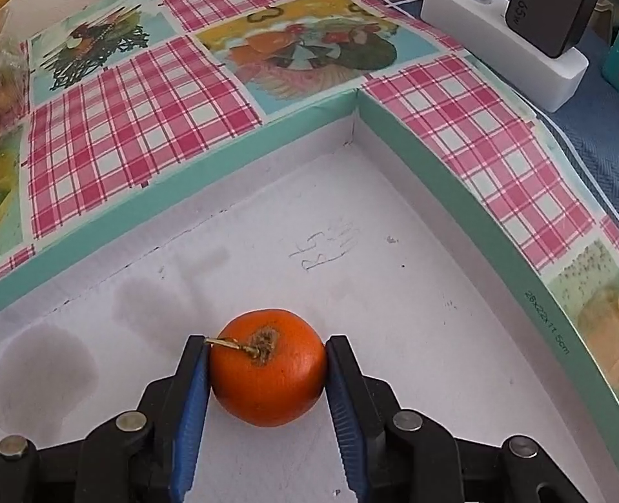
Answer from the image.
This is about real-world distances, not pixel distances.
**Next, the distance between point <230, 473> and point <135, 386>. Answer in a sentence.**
I get 0.047 m.

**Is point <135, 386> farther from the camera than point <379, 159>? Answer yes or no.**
no

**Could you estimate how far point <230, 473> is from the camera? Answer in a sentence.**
I'd estimate 0.116 m.

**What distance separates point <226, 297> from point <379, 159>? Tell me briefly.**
Around 0.084 m, point to point.

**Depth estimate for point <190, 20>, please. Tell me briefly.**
Close to 0.239 m.

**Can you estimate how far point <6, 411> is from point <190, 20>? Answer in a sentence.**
That's roughly 0.266 m.

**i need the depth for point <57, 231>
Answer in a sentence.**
The depth is 0.155 m.

